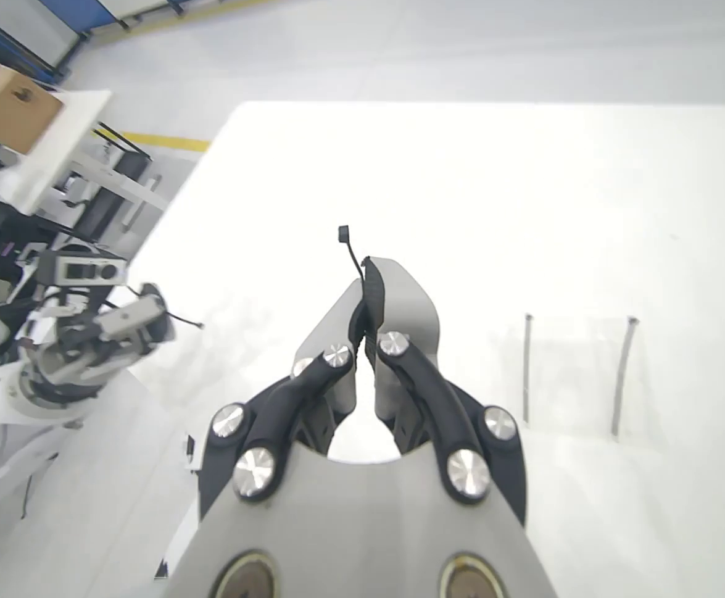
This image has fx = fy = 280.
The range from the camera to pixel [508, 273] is 291 millimeters.
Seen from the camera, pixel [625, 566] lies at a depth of 206 millimeters.
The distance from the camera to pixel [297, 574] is 52 millimeters.
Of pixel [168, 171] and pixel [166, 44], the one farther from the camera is pixel [166, 44].
